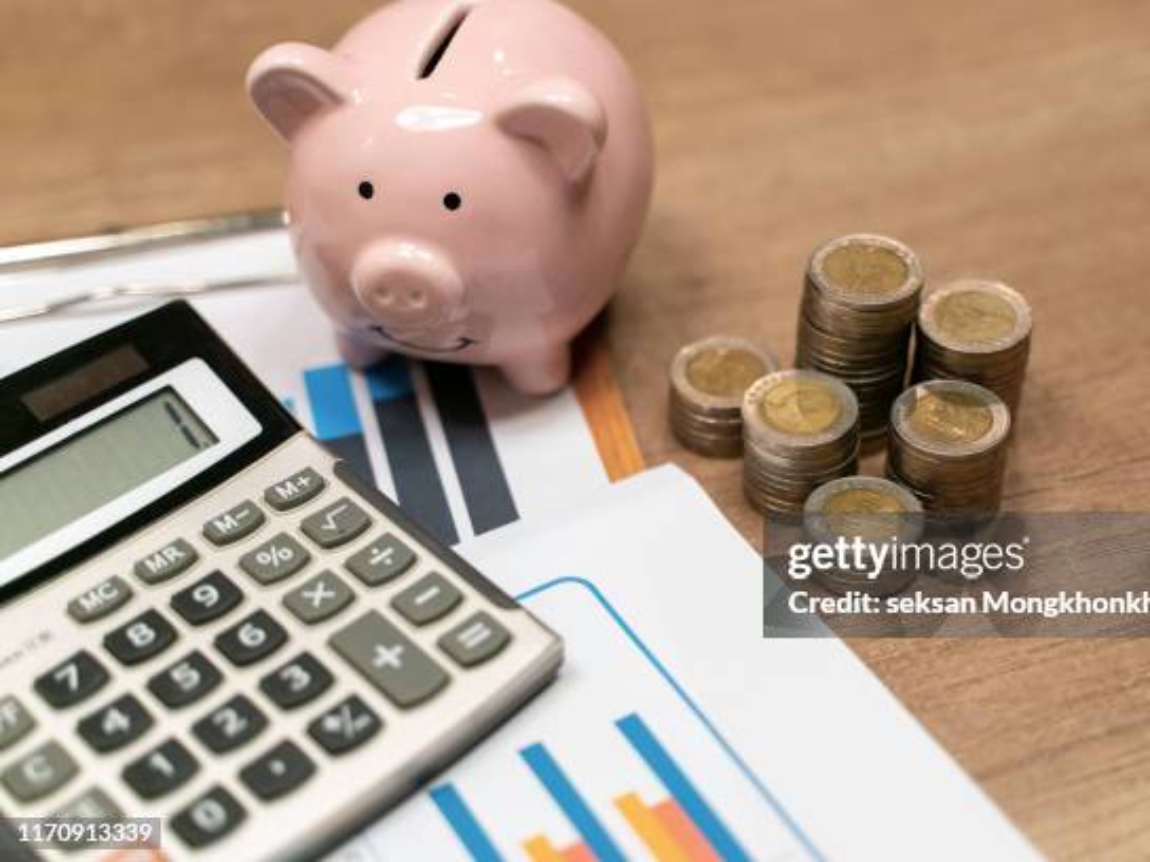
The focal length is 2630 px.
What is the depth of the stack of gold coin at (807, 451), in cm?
61.5
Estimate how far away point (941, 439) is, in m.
0.609
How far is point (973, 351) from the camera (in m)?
0.623
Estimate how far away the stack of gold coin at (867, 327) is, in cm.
62.7
